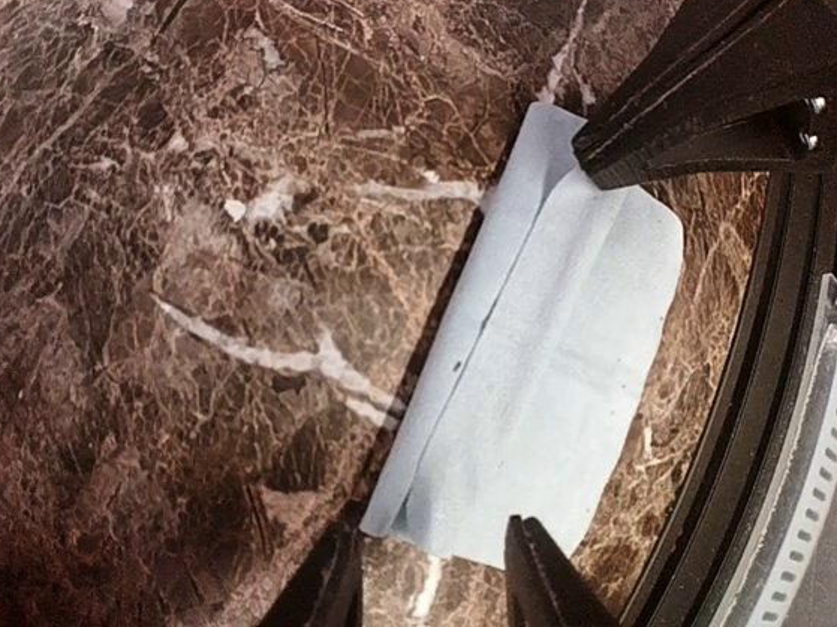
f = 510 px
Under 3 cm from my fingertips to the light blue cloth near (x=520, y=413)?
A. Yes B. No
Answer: B
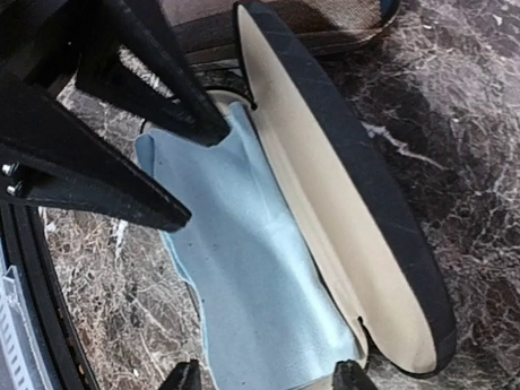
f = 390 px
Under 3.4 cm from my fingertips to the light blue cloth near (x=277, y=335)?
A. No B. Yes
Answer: A
